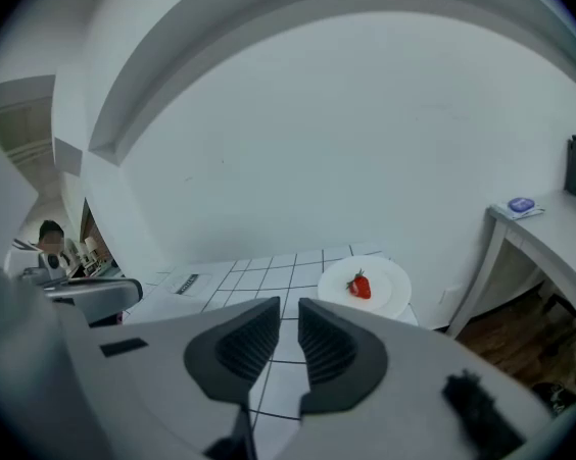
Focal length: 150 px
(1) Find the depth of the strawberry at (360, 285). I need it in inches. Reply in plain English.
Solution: Around 8.6 inches.
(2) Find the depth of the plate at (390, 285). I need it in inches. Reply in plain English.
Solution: Around 8.6 inches.
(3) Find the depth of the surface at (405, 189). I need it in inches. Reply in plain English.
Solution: Around 12.6 inches.
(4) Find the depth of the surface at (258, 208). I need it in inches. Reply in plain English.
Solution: Around 17.9 inches.
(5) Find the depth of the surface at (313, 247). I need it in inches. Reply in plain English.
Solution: Around 18.4 inches.
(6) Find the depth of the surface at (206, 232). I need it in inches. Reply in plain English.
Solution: Around 22.3 inches.
